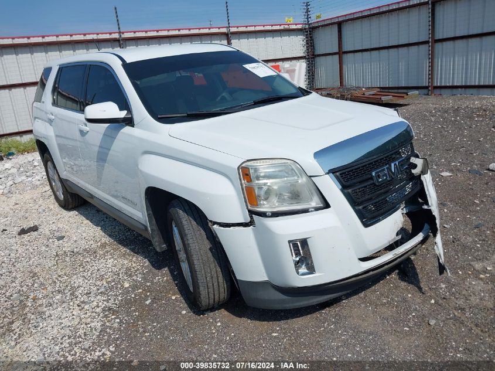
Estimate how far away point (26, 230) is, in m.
5.40
